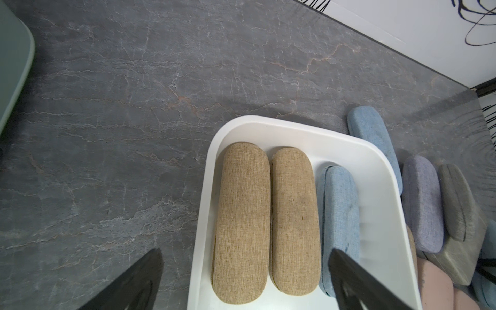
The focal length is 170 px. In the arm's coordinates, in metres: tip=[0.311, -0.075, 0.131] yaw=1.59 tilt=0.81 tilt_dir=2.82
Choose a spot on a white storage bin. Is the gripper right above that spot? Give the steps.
White storage bin: pixel (329, 147)
Going straight down, the gripper lands at: (216, 233)
Offset right in the picture ≈ 0.145 m
Offset up in the picture ≈ 0.097 m
Picture right, in the arm's axes = (cos(yaw), sin(yaw)) = (cos(1.59), sin(1.59)) = (-0.019, 1.000)
Picture up, in the arm's axes = (-sin(yaw), cos(yaw)) = (-1.000, -0.019)
Move = offset right · picture right + offset up · picture up = 0.145 · (-0.019, 1.000) + 0.097 · (-1.000, -0.019) = (-0.100, 0.143) m
Target = tip + move = (0.311, -0.075) + (-0.100, 0.143) = (0.211, 0.068) m
Length of the move = √((-0.100)² + 0.143²) = 0.174 m
Lined up (within 0.02 m)? 0.174 ≥ 0.02, so no
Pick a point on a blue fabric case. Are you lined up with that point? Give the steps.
Blue fabric case: pixel (336, 187)
Going straight down, the gripper lands at: (216, 233)
Offset right in the picture ≈ 0.162 m
Offset up in the picture ≈ 0.049 m
Picture right, in the arm's axes = (cos(yaw), sin(yaw)) = (cos(1.59), sin(1.59)) = (-0.019, 1.000)
Picture up, in the arm's axes = (-sin(yaw), cos(yaw)) = (-1.000, -0.019)
Move = offset right · picture right + offset up · picture up = 0.162 · (-0.019, 1.000) + 0.049 · (-1.000, -0.019) = (-0.052, 0.161) m
Target = tip + move = (0.311, -0.075) + (-0.052, 0.161) = (0.259, 0.086) m
Length of the move = √((-0.052)² + 0.161²) = 0.169 m
Lined up (within 0.02 m)? 0.169 ≥ 0.02, so no
